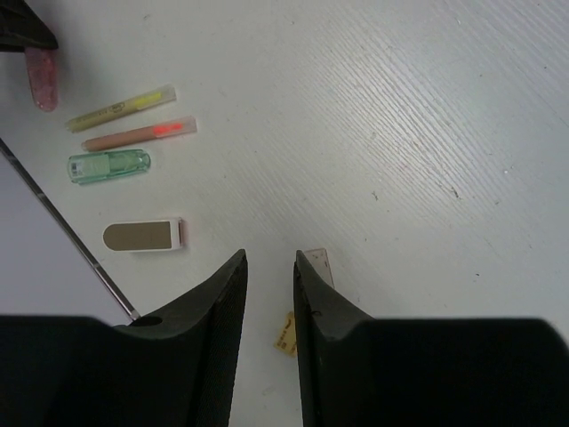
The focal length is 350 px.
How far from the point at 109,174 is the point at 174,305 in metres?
0.284

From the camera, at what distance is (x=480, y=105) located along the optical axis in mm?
263

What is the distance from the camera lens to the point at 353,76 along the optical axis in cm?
28.2

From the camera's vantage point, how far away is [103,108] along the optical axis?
12.86 inches

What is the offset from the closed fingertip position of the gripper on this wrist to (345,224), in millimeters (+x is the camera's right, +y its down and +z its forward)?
(57, -12, 144)

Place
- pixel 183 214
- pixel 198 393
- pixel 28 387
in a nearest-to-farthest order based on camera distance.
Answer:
pixel 28 387 → pixel 198 393 → pixel 183 214

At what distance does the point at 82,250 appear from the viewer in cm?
35.6

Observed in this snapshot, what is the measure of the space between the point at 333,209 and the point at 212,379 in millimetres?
226

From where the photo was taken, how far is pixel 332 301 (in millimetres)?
92

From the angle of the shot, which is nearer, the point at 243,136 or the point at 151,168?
the point at 243,136

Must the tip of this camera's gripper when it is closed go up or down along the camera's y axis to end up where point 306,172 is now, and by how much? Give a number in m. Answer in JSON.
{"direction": "up", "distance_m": 0.056}

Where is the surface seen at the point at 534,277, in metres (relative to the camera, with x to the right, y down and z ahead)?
(0.192, 0.045, 0.265)

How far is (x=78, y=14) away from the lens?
332 millimetres

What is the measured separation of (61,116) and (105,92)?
5.6 centimetres

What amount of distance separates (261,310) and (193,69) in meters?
0.225

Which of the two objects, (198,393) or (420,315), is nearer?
(198,393)

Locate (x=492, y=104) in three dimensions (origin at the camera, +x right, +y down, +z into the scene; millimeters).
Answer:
(158, -86, 261)

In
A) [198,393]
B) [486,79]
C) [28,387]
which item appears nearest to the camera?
[28,387]

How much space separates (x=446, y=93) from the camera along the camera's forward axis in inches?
10.53

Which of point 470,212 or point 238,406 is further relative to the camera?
point 238,406

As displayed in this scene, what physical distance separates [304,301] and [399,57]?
0.248 m

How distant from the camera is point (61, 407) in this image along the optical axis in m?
0.033

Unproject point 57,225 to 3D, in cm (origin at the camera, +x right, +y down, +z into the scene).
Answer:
(-23.6, 0.7, 35.8)

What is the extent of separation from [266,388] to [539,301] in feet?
0.787

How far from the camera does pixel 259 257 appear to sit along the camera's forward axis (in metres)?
0.312

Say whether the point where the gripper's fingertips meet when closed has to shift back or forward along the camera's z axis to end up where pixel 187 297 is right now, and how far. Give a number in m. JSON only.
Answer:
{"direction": "back", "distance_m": 0.055}

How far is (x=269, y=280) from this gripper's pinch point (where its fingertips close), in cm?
16.7
